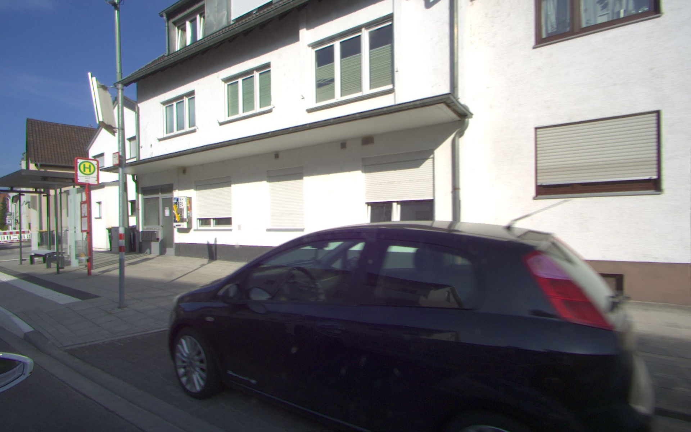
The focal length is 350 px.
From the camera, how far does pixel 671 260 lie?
5663 mm

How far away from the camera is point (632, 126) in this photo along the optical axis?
19.5 feet

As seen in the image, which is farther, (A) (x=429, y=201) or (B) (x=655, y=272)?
(A) (x=429, y=201)

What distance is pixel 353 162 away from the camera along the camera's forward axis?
8389 millimetres

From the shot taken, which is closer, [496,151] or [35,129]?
[496,151]

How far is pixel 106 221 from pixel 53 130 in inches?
816

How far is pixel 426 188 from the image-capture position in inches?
295

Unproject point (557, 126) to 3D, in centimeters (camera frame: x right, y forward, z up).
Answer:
(394, 659, 172)

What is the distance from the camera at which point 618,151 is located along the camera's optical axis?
6.05m

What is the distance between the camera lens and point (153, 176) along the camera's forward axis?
13328 millimetres

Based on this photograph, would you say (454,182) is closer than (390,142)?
Yes

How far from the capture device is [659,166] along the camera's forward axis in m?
5.76

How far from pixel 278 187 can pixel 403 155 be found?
12.7 ft

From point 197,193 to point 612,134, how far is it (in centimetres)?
1130

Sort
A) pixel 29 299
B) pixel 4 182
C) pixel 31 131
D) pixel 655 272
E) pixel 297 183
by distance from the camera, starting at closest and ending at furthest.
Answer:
1. pixel 655 272
2. pixel 29 299
3. pixel 297 183
4. pixel 4 182
5. pixel 31 131

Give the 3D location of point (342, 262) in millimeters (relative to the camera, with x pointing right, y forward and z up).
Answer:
(-37, 3827, -415)

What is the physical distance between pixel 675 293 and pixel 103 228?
67.0 feet

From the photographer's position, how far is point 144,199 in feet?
45.3

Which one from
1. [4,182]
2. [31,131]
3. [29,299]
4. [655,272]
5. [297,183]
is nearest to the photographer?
[655,272]

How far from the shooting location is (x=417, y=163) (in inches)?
299

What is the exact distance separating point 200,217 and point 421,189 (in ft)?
25.9

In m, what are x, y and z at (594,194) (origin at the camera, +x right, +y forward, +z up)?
(4.40, 6.26, 0.48)

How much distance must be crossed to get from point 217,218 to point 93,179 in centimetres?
357
